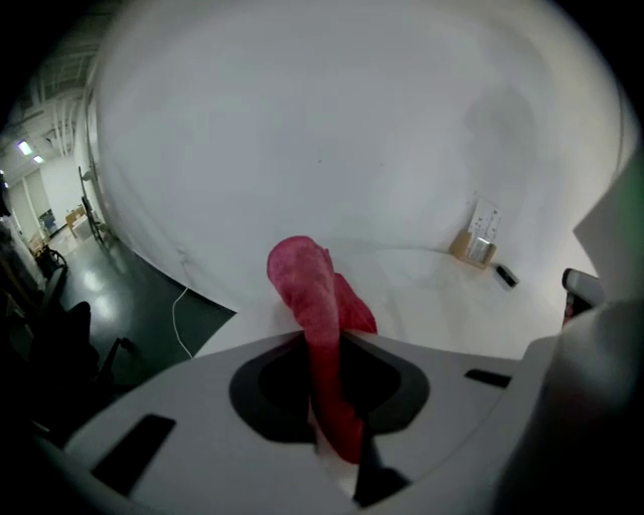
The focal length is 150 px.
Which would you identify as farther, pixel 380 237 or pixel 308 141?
pixel 380 237

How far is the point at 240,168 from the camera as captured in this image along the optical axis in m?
0.294

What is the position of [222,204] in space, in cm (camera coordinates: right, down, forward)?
(-27.5, -14.5, 35.9)

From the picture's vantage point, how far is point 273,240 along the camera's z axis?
395 mm

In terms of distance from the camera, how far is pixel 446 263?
10.02 inches

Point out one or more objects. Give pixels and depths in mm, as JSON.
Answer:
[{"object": "cloth", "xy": [314, 303], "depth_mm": 89}]

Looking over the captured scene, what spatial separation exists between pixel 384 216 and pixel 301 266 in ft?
0.834

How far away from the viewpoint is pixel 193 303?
0.804 metres

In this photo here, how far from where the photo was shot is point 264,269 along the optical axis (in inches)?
18.38

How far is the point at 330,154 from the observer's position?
0.250 m

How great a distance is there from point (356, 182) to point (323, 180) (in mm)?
65

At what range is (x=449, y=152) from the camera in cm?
19.5

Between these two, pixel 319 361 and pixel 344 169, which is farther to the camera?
pixel 344 169

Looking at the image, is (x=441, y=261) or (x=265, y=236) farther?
(x=265, y=236)

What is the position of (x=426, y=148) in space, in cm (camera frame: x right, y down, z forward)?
(18.3, -19.5, 20.5)

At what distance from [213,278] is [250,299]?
19.8 centimetres

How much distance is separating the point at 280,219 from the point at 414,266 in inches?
11.94

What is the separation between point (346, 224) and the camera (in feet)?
1.068
